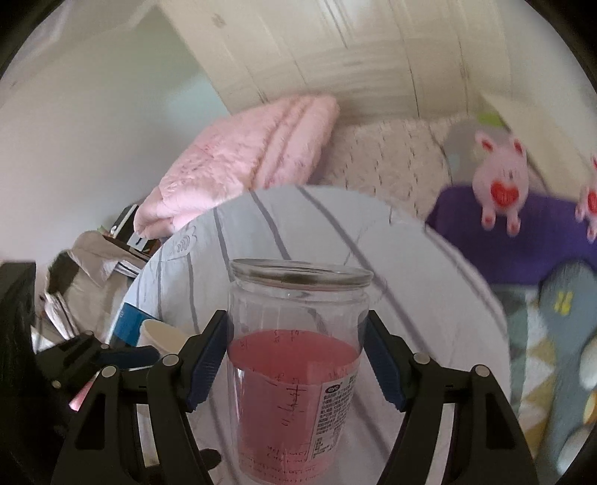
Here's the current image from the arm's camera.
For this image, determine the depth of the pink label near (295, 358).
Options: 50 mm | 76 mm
76 mm
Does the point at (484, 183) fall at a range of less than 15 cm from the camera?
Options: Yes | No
No
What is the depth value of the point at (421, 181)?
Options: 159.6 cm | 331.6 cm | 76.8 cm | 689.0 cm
76.8 cm
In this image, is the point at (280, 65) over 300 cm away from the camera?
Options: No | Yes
No
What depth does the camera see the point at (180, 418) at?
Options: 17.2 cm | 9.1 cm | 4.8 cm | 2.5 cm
4.8 cm
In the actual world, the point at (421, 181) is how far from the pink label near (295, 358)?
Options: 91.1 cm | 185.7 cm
91.1 cm
